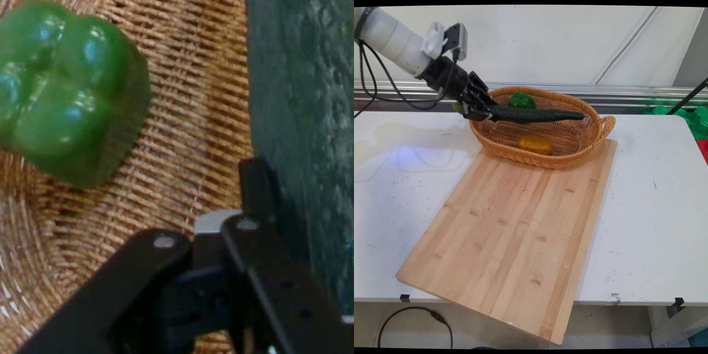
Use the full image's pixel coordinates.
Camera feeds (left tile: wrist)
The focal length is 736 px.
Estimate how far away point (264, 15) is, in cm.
18.8
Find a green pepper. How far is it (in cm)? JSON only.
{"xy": [56, 91], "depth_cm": 26.8}
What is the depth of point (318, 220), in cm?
15.5
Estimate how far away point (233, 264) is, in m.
0.126
